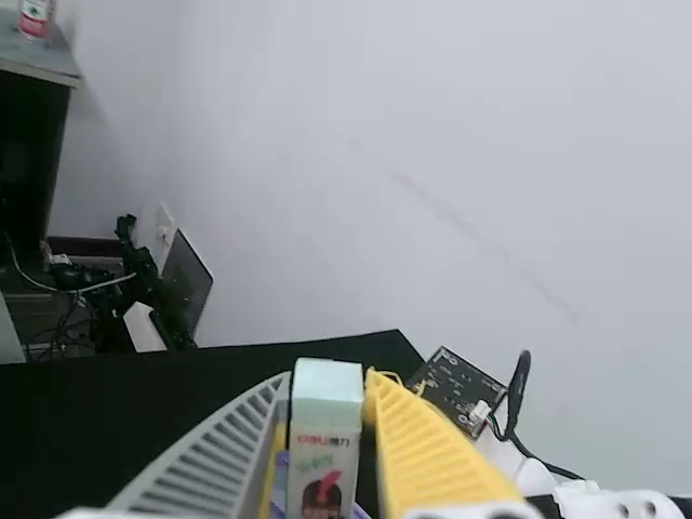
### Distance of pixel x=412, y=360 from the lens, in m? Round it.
Roughly 0.79 m from the viewpoint.

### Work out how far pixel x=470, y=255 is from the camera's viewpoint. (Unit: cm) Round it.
I'd say 73 cm.

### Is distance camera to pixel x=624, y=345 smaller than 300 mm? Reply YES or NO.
NO

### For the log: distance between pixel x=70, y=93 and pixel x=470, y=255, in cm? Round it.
I'd say 122 cm.

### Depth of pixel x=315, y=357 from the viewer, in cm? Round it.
Pixel x=315, y=357 sits about 71 cm away.

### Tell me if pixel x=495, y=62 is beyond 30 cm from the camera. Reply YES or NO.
YES

